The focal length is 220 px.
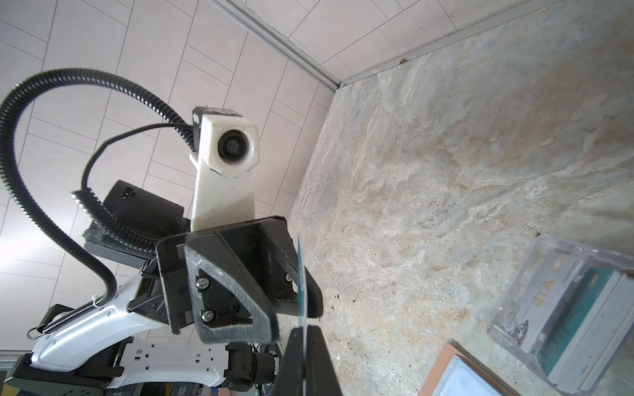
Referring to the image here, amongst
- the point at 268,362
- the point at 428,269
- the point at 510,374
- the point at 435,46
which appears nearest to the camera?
the point at 510,374

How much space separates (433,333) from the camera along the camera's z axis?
0.298 m

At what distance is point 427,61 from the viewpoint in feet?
1.448

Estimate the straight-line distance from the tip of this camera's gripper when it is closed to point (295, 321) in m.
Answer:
0.529

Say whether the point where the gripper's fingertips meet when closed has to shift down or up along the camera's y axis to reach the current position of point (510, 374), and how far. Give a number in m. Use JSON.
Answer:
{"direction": "down", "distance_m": 0.104}

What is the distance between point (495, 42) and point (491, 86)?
7.0 cm

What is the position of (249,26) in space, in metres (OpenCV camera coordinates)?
(-0.168, -0.517, 0.654)

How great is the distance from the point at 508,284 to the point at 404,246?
140 millimetres

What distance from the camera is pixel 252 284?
116mm

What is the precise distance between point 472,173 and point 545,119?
3.38 inches

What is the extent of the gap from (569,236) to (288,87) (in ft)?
2.415

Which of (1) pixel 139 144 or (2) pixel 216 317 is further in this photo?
(1) pixel 139 144

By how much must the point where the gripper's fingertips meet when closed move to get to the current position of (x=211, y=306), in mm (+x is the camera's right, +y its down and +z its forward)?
(-61, 6, 50)

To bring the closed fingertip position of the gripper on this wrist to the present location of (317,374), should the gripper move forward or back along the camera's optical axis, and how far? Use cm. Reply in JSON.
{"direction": "back", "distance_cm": 2.9}

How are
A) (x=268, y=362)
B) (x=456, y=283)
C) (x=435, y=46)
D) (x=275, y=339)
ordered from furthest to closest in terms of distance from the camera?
(x=268, y=362) → (x=435, y=46) → (x=456, y=283) → (x=275, y=339)

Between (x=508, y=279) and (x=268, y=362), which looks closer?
(x=508, y=279)

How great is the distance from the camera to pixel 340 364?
1.361ft

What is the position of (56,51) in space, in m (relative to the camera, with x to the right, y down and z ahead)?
(-0.609, -0.374, 0.544)

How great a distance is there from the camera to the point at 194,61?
64.1 cm

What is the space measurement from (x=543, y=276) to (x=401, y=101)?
1.245ft

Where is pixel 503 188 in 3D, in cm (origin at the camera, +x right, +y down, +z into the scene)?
(24.5, -2.9, 27.5)

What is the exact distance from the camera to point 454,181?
0.330m

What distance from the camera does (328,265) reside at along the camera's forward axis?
0.526 m

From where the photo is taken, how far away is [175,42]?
615 mm

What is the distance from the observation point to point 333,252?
52.7cm

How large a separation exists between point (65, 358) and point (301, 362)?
411mm
